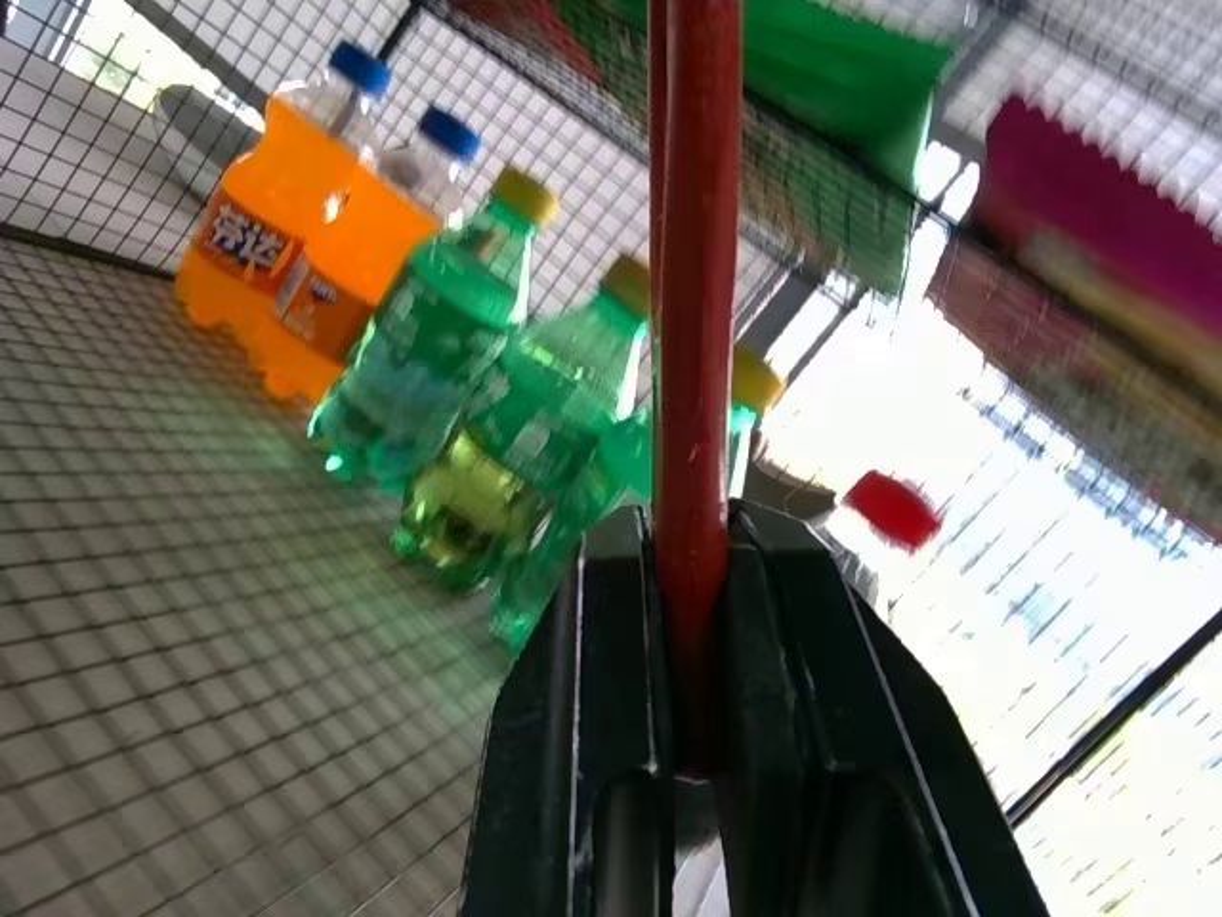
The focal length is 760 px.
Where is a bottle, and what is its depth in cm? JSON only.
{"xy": [562, 383], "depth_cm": 30.5}
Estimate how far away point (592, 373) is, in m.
0.309
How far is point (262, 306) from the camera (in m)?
0.360
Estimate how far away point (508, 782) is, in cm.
6.0
